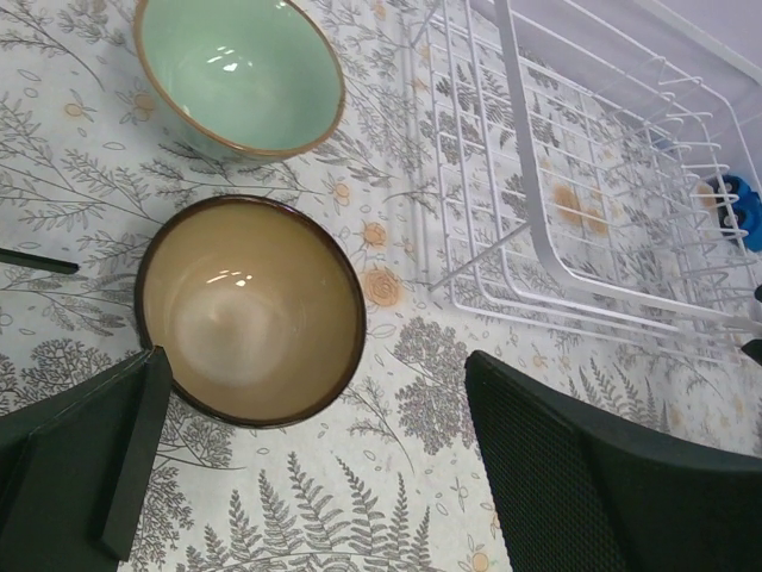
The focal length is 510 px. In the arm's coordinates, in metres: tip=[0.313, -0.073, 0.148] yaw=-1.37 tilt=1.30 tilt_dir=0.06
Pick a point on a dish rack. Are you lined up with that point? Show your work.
Dish rack: at (594, 249)
Where the gripper would land if lowered vertically: (191, 419)
Offset right in the image ≈ 0.365 m
Offset up in the image ≈ 0.185 m
Image right, in the arm's axes = (cos(yaw), sin(yaw)) = (cos(-1.37), sin(-1.37)) = (0.199, -0.980)
Image up, in the arm's axes = (-sin(yaw), cos(yaw)) = (0.980, 0.199)
Move = offset right × image right + offset up × image up = 0.365 × (0.199, -0.980) + 0.185 × (0.980, 0.199) = (0.254, -0.321) m
New position = tip + move = (0.313, -0.073) + (0.254, -0.321) = (0.567, -0.394) m
Length of the move = √(0.254² + (-0.321)²) = 0.409 m
Lined up (within 0.02 m)? 0.409 ≥ 0.02, so no
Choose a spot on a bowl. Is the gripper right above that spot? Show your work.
Bowl: at (250, 300)
Where the gripper would land if lowered vertically: (191, 419)
Offset right in the image ≈ 0.024 m
Offset up in the image ≈ 0.066 m
Image right, in the arm's axes = (cos(yaw), sin(yaw)) = (cos(-1.37), sin(-1.37)) = (0.199, -0.980)
Image up, in the arm's axes = (-sin(yaw), cos(yaw)) = (0.980, 0.199)
Move = offset right × image right + offset up × image up = 0.024 × (0.199, -0.980) + 0.066 × (0.980, 0.199) = (0.069, -0.010) m
New position = tip + move = (0.313, -0.073) + (0.069, -0.010) = (0.382, -0.083) m
Length of the move = √(0.069² + (-0.010)²) = 0.070 m
Lined up (within 0.02 m)? 0.070 ≥ 0.02, so no
